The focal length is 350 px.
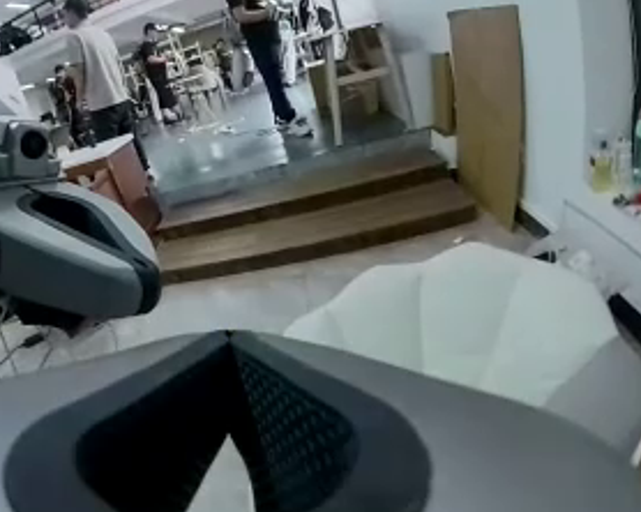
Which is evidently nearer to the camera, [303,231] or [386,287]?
[386,287]

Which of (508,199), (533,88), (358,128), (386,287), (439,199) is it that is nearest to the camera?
(386,287)

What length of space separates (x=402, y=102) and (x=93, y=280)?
8.239ft

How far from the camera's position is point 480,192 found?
6.340 feet

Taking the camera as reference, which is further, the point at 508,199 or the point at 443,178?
the point at 443,178

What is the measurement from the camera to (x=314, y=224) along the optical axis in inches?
77.71

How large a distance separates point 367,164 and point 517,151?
0.948 meters

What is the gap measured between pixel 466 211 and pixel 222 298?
134.5 cm

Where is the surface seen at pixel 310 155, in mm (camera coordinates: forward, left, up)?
(2386, 59, 693)

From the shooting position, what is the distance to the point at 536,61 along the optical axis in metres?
1.166

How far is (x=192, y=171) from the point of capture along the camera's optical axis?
262.2cm

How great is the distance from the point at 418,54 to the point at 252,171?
4.528 ft

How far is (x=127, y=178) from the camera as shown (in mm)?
1973

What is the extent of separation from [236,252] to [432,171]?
4.075ft

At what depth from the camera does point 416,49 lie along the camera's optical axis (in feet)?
7.254

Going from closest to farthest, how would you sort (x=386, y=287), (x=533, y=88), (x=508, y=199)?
1. (x=386, y=287)
2. (x=533, y=88)
3. (x=508, y=199)

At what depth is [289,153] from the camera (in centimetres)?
248.9

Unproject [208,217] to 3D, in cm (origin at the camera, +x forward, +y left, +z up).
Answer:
(208.5, 68.7, 22.2)

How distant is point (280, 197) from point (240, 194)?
12.02 inches

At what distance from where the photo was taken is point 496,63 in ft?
4.637

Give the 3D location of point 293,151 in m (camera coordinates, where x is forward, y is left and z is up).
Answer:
(2.516, 0.182, 0.771)

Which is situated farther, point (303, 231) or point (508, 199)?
point (303, 231)

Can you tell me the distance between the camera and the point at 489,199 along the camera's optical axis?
6.033 feet
